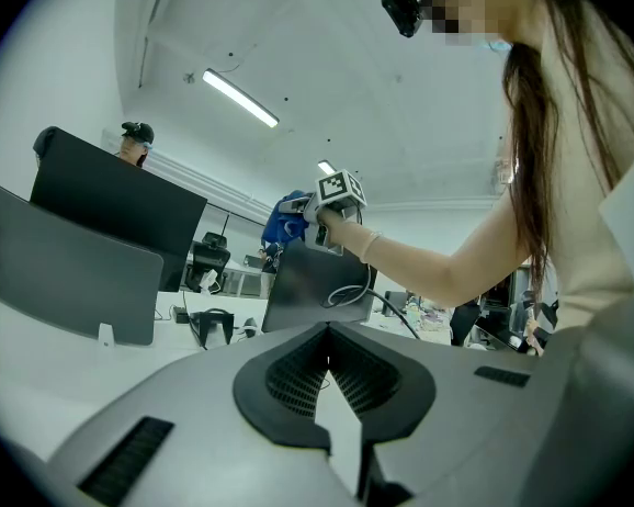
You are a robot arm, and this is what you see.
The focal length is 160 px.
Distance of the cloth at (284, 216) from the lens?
approx. 1.2 feet
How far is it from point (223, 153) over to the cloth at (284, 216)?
approx. 11.0 feet
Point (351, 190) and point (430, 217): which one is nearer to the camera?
point (351, 190)
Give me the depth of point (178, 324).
approx. 1.6 feet
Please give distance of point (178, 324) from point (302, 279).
approx. 1.6 feet
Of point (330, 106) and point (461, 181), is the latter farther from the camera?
yes
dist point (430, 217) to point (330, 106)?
approx. 9.6 feet
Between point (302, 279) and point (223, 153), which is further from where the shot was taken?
point (223, 153)
